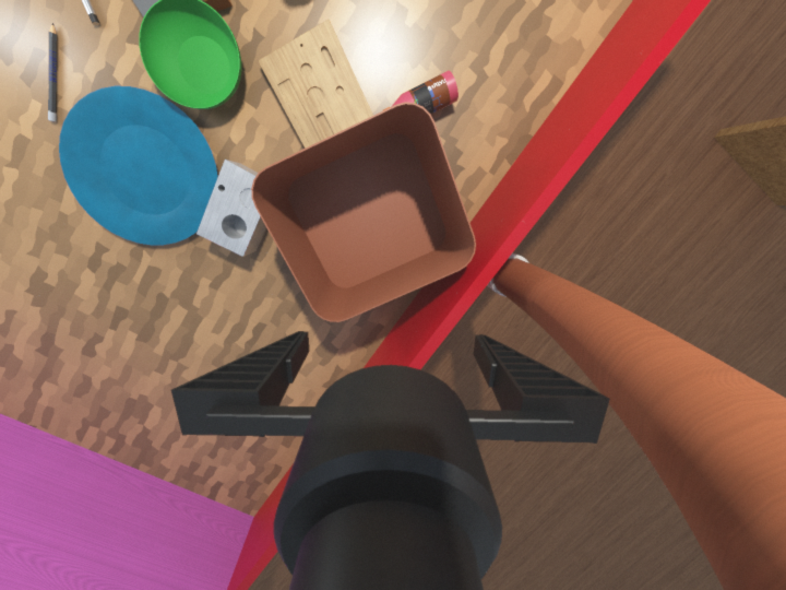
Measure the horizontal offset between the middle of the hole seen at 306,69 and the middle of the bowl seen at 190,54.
17.2 cm
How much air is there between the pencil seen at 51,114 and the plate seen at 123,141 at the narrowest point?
2.2 cm
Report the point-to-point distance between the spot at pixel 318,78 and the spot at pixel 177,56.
23.3 cm
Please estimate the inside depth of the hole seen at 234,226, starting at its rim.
5.1 cm
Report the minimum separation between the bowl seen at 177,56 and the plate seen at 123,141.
1.5 cm
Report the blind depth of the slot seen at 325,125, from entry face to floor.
0.6 cm
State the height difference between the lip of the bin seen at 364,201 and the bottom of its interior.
18.4 cm
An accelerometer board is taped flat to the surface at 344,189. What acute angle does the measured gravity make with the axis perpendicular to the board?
0 degrees
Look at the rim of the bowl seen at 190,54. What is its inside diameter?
14.5 cm
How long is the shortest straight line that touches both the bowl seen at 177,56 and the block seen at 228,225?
8.2 cm
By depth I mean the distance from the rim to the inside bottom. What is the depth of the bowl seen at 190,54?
4.2 cm
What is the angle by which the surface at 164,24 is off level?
52 degrees
